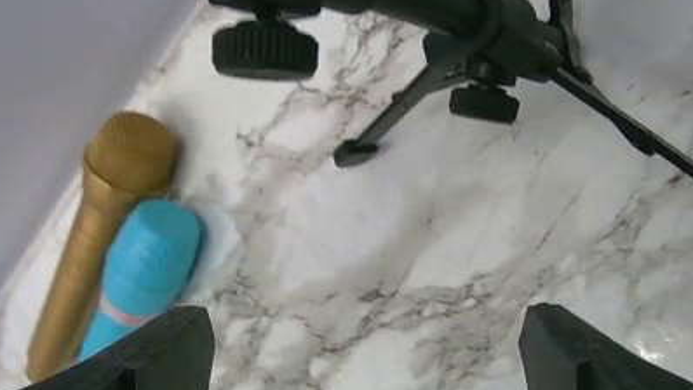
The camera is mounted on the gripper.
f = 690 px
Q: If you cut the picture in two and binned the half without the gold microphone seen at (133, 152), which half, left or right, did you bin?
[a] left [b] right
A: [b] right
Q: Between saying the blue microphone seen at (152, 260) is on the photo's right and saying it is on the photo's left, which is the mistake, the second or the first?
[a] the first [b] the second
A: [a] the first
